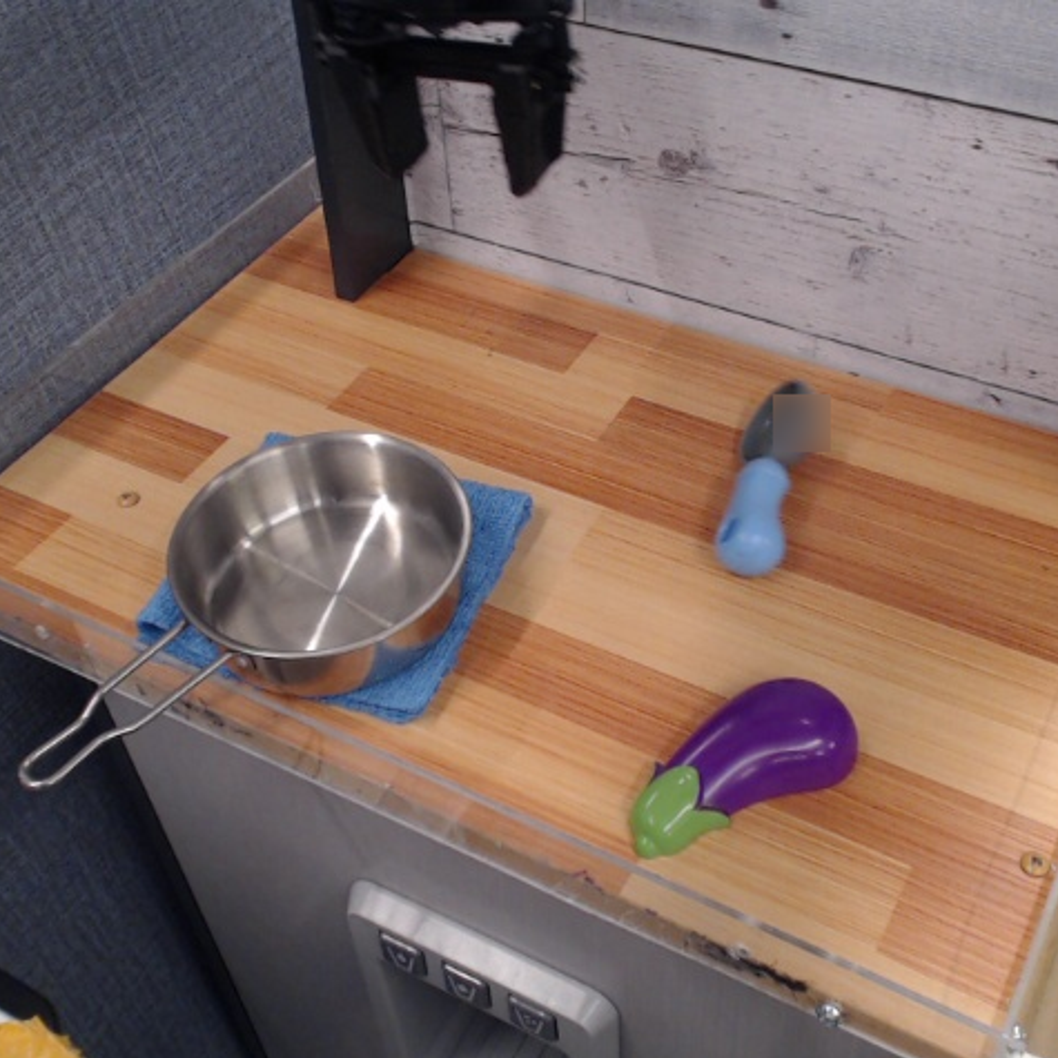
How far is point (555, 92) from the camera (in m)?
0.448
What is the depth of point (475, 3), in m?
0.438
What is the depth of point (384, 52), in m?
0.466
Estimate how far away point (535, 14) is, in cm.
42.8
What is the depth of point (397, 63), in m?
0.467
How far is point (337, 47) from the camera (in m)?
0.463
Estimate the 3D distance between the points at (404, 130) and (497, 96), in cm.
6.3
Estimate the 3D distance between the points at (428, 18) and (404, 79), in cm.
5.4
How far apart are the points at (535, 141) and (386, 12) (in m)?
0.063
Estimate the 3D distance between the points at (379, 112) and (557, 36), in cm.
8.0
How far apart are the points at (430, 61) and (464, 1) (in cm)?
2.7
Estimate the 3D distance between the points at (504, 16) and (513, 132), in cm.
3.9
